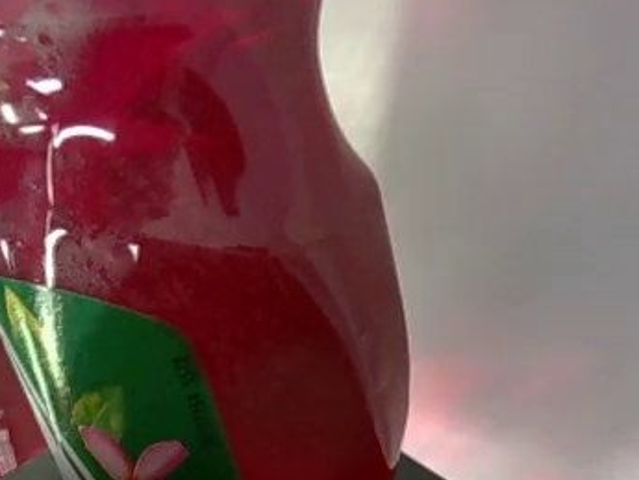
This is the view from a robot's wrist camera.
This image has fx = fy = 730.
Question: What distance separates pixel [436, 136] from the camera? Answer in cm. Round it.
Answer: ~16 cm.

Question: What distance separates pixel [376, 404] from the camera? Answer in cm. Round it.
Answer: ~9 cm.

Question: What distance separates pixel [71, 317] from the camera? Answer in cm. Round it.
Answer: ~8 cm.

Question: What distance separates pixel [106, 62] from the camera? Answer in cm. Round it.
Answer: ~7 cm.

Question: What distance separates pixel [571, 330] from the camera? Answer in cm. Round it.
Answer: ~15 cm.

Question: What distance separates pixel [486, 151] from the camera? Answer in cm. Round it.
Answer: ~15 cm.

